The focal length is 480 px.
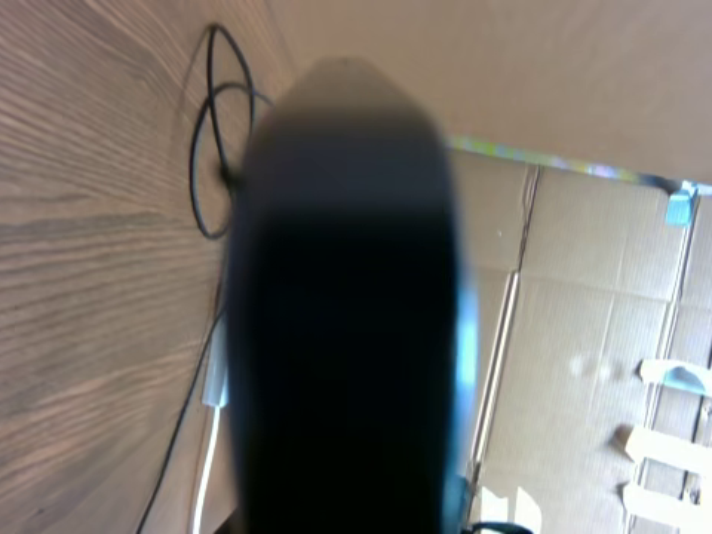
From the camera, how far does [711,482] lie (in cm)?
93.8

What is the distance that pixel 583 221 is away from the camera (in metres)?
0.948

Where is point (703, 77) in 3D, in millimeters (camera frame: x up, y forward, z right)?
(209, 534, 385)

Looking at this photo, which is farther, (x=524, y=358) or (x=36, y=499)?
(x=524, y=358)

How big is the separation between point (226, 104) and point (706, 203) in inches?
36.60

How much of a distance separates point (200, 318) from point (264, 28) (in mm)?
327

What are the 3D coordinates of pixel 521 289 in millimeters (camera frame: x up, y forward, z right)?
(-45, 959, 327)

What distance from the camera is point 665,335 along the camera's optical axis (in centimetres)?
94.0

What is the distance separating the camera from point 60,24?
231 mm

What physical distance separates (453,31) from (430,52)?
0.063 metres

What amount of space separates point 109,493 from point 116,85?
0.988 feet

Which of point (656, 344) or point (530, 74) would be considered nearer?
point (530, 74)

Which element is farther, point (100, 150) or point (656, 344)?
point (656, 344)

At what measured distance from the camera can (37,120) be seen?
228mm

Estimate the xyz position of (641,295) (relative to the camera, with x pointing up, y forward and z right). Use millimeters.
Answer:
(-56, 942, 557)

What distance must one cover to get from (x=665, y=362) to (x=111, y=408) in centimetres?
98.4

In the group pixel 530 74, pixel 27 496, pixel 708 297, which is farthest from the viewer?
pixel 708 297

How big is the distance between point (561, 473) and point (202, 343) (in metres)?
0.793

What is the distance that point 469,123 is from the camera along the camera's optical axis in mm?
826

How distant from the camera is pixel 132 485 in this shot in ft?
1.340

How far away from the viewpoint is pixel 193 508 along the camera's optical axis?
0.583 metres

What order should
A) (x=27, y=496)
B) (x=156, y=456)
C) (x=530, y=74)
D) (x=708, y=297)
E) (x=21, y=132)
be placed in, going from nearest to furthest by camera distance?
(x=21, y=132) → (x=27, y=496) → (x=156, y=456) → (x=530, y=74) → (x=708, y=297)

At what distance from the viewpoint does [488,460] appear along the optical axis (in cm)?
96.9
